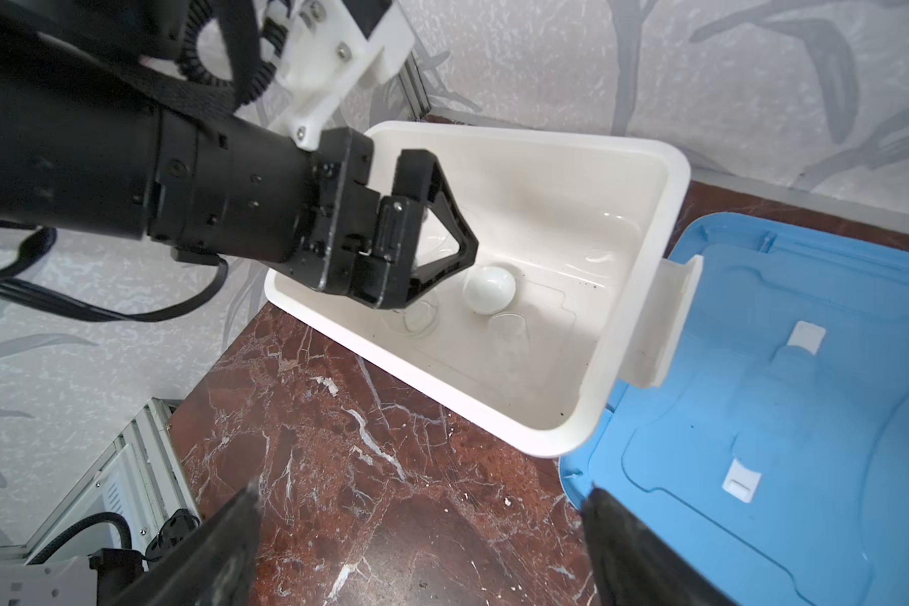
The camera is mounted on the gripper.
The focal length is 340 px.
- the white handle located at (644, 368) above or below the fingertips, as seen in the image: above
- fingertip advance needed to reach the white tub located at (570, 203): 28.1 cm
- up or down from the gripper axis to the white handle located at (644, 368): down
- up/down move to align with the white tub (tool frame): 2.0 cm up
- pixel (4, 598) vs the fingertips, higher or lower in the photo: lower
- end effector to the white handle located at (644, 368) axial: 11.8 cm
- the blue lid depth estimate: 29.6 cm
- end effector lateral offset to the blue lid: 31.1 cm to the right
